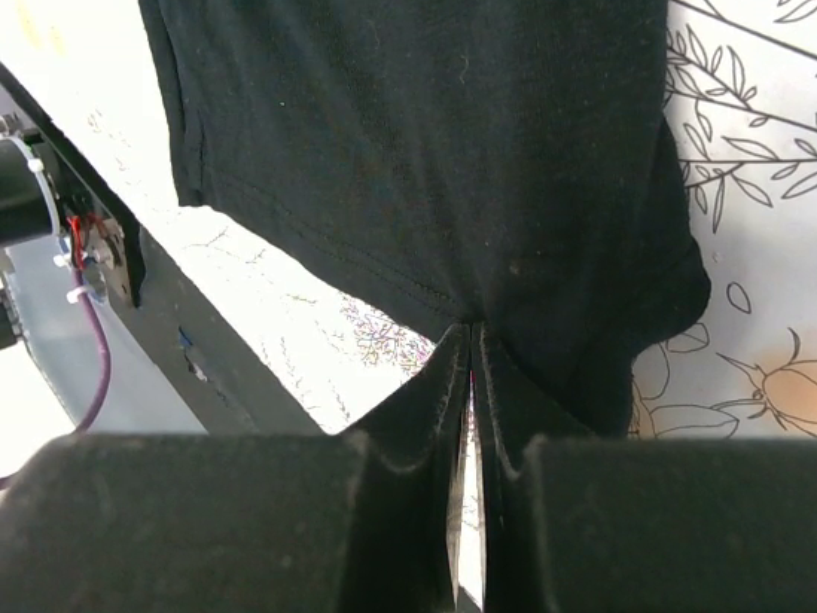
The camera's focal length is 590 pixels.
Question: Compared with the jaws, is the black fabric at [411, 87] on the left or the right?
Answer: Left.

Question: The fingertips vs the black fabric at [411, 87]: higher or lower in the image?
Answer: Lower.

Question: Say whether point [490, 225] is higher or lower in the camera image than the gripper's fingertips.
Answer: Higher.

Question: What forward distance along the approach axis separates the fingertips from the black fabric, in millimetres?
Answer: About 37 mm.

